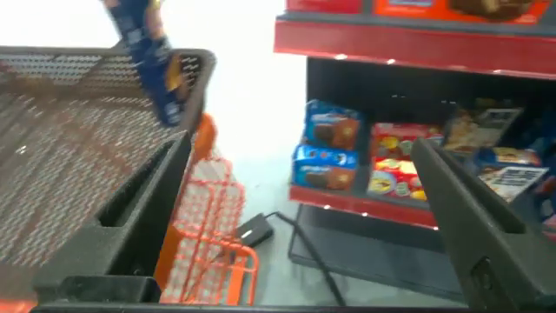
(1) I want to know how far the basket near [82, 133] is from the cookie box near [325, 166].
A. 208 millimeters
B. 448 millimeters
Solution: B. 448 millimeters
(2) The cookie box near [325, 166] width?
A. 37 millimeters
B. 134 millimeters
C. 20 millimeters
D. 71 millimeters
Solution: B. 134 millimeters
(3) Of the basket near [82, 133] and the cookie box near [325, 166], which is a longer way from the camera?
A. the basket
B. the cookie box
Solution: B. the cookie box
